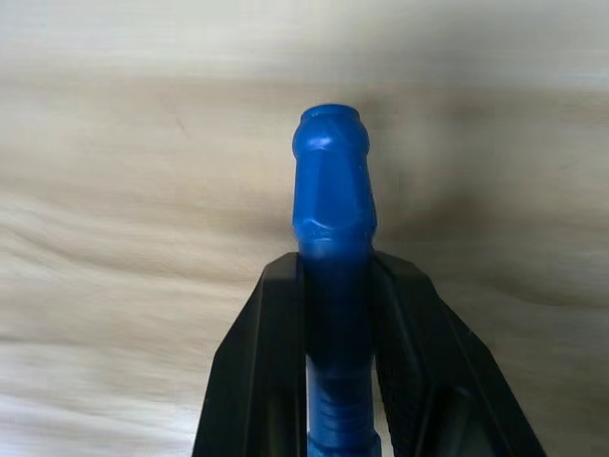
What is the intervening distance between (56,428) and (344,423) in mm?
100

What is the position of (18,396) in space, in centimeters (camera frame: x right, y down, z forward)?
(-9.6, 5.7, 13.1)

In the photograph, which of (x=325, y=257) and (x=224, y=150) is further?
(x=224, y=150)

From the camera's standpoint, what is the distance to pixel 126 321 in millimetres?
130

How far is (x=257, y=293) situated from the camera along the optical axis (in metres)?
0.078

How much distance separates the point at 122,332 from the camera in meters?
0.130

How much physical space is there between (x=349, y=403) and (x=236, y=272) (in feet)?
0.185

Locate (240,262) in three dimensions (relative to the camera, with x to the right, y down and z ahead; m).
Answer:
(-0.021, 0.011, 0.127)

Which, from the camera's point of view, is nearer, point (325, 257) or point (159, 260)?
point (325, 257)

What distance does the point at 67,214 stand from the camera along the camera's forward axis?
138 mm

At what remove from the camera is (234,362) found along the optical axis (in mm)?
65

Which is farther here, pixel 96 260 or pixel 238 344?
pixel 96 260

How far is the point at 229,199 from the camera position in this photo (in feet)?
0.426

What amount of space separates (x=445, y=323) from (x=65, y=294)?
128 millimetres

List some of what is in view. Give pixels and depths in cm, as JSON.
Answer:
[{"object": "screwdriver", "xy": [332, 200], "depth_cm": 8.7}]

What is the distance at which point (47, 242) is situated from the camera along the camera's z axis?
0.139m

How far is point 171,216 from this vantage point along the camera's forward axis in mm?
132

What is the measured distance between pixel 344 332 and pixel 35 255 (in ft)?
0.388
